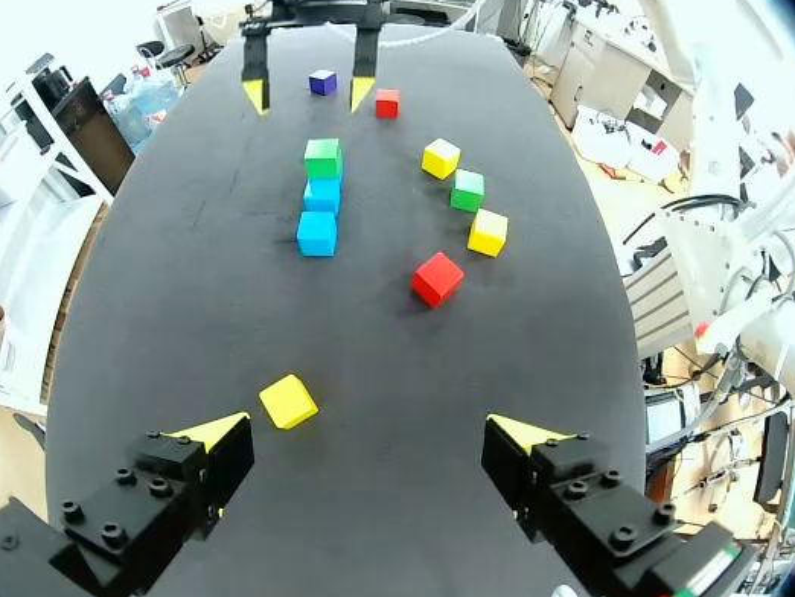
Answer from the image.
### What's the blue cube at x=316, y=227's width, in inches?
It measures about 1.4 inches.

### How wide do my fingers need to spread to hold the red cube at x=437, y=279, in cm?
It measures about 3.9 centimeters.

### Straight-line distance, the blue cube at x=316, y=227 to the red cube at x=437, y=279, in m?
I'd say 0.116 meters.

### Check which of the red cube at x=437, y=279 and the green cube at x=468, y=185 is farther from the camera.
The green cube is the farther one.

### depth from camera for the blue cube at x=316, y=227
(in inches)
I'd say 11.0 inches.

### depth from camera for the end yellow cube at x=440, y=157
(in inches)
The depth is 12.4 inches.

